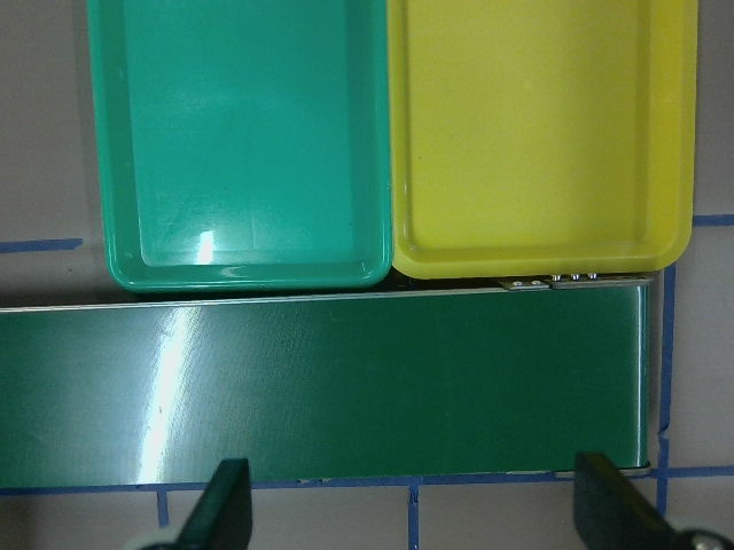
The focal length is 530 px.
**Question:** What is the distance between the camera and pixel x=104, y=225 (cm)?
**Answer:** 46.8 centimeters

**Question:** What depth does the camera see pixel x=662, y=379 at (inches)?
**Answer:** 19.5 inches

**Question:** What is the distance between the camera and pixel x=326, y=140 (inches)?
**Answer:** 18.7 inches

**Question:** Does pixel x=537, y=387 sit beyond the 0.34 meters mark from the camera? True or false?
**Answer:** True

